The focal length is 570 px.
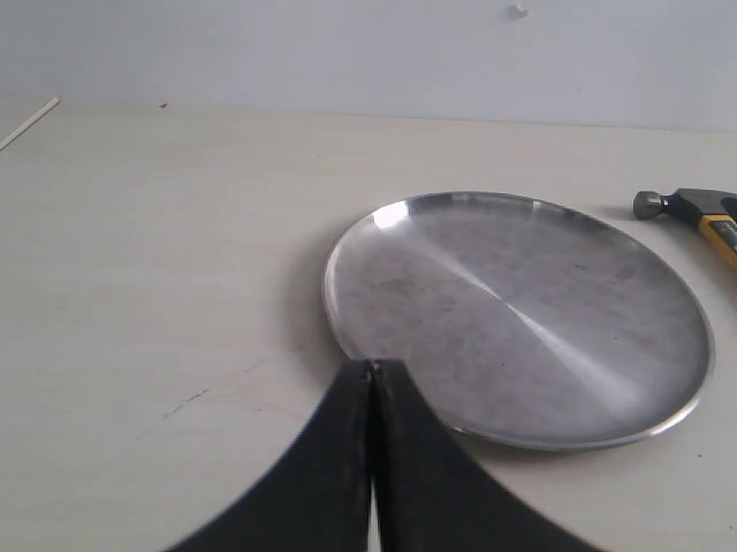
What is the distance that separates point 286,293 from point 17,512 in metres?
0.197

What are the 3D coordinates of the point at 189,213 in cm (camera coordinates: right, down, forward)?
(-15.2, -3.1, 48.7)

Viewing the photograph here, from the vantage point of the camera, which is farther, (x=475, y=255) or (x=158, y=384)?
(x=475, y=255)

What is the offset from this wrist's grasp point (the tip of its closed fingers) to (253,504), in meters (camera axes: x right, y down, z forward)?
(-0.015, -0.002, -0.053)

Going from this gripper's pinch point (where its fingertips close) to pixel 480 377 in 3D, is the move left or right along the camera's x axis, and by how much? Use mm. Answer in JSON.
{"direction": "right", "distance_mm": 68}

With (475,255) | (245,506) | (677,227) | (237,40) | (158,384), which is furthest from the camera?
(237,40)

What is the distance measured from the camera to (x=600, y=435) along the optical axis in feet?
1.031

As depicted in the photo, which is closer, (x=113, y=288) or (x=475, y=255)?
(x=113, y=288)

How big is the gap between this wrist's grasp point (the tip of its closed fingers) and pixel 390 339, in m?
0.251

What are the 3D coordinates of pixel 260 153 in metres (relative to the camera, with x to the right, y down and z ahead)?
(-0.109, -0.100, 0.588)

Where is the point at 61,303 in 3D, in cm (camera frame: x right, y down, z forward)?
(-20.7, 3.6, 38.8)

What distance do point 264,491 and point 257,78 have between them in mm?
638

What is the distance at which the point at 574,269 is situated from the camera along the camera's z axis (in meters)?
0.438

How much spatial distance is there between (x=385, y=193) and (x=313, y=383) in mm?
240

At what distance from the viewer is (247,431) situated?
1.020 ft

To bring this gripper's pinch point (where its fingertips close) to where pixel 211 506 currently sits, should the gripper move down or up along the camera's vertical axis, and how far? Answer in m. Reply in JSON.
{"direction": "down", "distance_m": 0.092}

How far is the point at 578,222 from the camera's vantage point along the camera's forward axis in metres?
0.476

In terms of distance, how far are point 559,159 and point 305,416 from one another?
16.65 inches

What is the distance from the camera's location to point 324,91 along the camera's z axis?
26.14 inches

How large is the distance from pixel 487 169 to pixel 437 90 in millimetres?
139

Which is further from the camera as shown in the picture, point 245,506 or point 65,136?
point 65,136

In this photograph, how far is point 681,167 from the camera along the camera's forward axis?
60.5 centimetres

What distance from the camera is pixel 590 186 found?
0.562m

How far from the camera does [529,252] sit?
456mm

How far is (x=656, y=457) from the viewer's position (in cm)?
31.0

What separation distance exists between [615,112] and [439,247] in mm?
365

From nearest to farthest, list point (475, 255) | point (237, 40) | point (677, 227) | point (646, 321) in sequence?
1. point (646, 321)
2. point (475, 255)
3. point (677, 227)
4. point (237, 40)
